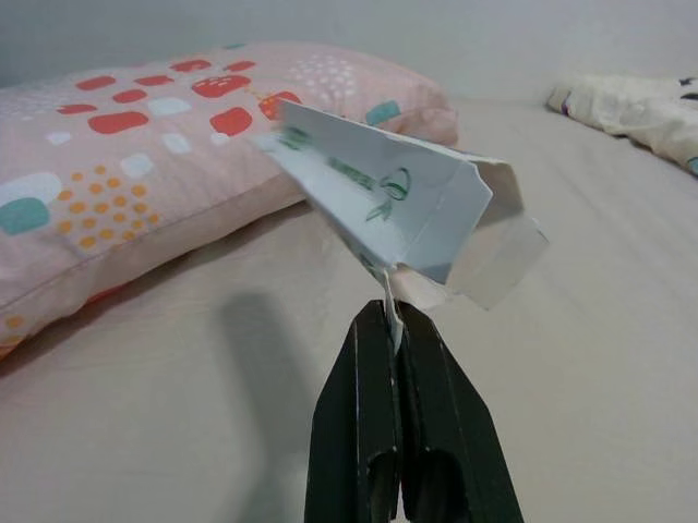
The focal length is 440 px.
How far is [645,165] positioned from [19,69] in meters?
1.06

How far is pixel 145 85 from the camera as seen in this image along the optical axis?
345 millimetres

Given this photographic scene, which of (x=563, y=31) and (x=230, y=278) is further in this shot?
(x=563, y=31)

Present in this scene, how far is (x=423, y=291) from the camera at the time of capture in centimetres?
10.8

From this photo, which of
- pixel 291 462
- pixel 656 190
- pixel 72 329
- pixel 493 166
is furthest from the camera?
pixel 656 190

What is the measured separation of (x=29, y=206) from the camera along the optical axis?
254 mm

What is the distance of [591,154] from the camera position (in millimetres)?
593

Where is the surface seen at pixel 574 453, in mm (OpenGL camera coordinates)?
(117, -102, -228)

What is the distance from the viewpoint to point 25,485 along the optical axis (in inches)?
8.75

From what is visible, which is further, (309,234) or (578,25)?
(578,25)

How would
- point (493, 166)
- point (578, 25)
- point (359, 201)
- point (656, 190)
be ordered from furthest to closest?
point (578, 25) → point (656, 190) → point (359, 201) → point (493, 166)

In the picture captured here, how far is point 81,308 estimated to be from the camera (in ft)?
1.05

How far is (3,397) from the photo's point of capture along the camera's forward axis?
0.865 feet

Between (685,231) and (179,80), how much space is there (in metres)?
0.48

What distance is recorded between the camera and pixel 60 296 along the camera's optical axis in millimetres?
270

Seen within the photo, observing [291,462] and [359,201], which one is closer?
[359,201]

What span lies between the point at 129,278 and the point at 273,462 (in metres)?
0.17

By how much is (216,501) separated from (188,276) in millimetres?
180

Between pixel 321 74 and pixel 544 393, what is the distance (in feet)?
0.99

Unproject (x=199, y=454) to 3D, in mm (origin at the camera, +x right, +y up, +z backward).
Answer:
(-79, -104, -231)

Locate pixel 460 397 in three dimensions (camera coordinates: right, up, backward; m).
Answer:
(0.018, -0.023, -0.073)

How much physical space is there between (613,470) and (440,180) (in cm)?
20.3

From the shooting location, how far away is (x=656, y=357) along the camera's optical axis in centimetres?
28.0
